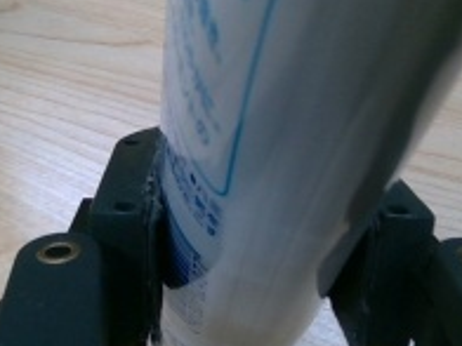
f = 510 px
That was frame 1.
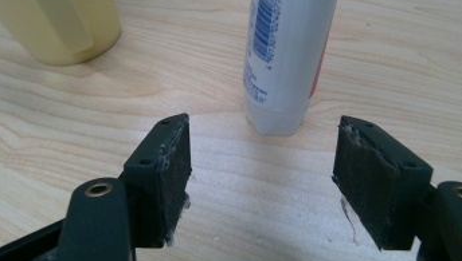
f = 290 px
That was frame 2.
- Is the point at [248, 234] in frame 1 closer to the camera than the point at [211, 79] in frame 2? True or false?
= true
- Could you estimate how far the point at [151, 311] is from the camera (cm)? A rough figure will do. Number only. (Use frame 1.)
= 8
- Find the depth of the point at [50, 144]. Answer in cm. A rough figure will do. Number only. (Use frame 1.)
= 18
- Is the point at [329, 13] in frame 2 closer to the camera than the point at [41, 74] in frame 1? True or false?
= true
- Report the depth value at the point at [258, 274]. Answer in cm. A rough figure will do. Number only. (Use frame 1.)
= 7
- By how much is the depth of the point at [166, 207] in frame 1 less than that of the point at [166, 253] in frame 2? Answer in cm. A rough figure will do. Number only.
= 6
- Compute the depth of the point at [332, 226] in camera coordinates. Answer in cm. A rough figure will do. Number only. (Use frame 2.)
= 14
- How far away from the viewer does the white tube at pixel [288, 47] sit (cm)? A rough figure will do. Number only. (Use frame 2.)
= 12
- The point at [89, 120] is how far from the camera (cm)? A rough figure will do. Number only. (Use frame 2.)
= 18
